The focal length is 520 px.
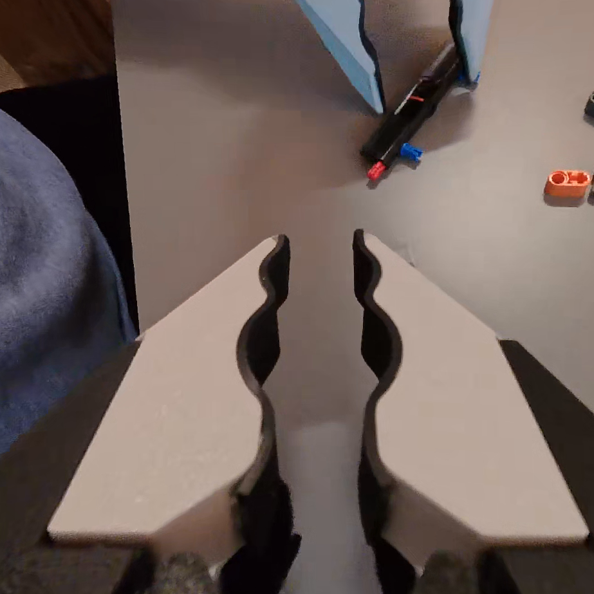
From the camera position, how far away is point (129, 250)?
31.9 cm

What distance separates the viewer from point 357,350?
0.198 meters

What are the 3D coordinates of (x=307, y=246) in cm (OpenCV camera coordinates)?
(0.5, -2.2, 22.0)

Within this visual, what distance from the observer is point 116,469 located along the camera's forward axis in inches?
2.83

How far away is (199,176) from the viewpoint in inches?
9.69

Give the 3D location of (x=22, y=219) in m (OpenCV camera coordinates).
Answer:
(-0.117, -0.034, 0.227)

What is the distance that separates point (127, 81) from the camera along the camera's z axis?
280 mm

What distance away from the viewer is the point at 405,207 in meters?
0.216

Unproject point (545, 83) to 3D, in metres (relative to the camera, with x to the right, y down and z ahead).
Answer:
(0.110, -0.095, 0.222)

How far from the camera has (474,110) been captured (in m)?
0.226

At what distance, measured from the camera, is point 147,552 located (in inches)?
2.51

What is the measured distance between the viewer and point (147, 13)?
0.297 meters
